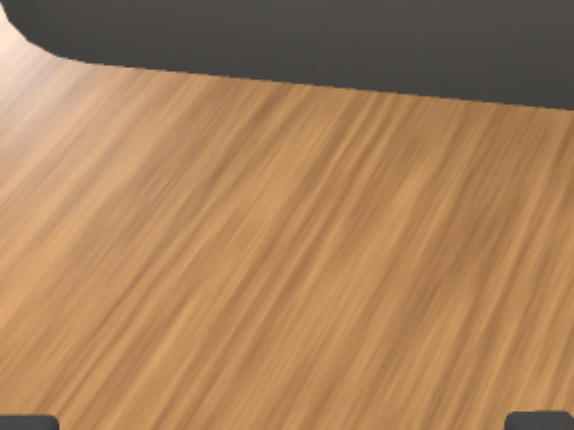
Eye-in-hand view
Depth to the surface at (156,82), please. Give it in inches. Number only.
Answer:
6.6
Depth to the surface at (273,402), please. Give it in inches. Number only.
Answer:
5.3
Depth to the surface at (302,246), please. Give it in inches. Number only.
Answer:
6.1
Depth to the surface at (484,78), please. Give it in inches. Number only.
Answer:
6.9
Depth to the surface at (423,246), please. Give it in inches. Number only.
Answer:
6.3
Depth to the surface at (370,404), please. Give it in inches. Number only.
Answer:
5.5
